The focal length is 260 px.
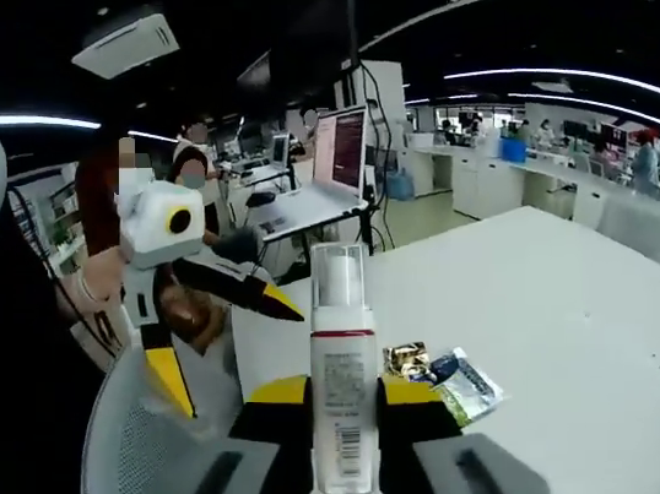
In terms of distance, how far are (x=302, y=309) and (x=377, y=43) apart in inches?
167.79

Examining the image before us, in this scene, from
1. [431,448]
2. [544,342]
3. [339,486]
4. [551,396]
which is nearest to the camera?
[431,448]

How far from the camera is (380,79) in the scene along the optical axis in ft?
11.773

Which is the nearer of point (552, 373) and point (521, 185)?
point (552, 373)

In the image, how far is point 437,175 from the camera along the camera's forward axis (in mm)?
3473

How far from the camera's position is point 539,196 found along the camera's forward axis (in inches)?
93.40

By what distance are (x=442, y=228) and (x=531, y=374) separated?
2.400m

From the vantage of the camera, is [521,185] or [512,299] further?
[521,185]

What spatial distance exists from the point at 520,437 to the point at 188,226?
0.416m

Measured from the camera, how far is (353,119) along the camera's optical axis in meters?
0.574

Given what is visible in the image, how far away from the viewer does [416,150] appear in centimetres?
320.1

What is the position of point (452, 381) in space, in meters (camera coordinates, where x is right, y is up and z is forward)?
(0.160, -0.178, 0.280)

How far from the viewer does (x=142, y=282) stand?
0.560ft

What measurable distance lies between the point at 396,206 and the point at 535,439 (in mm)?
3230

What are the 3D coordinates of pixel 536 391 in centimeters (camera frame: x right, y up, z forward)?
(27.3, -18.9, 21.9)

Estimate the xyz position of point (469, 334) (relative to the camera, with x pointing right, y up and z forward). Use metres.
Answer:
(0.223, -0.138, 0.355)

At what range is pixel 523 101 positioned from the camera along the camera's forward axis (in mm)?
3470

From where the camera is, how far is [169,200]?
175 mm

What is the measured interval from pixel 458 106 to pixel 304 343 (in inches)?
226.88

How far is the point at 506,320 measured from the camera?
357 mm

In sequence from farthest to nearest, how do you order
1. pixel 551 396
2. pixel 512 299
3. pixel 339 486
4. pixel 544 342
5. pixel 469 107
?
pixel 469 107, pixel 512 299, pixel 544 342, pixel 551 396, pixel 339 486

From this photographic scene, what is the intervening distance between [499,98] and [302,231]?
5.700 meters
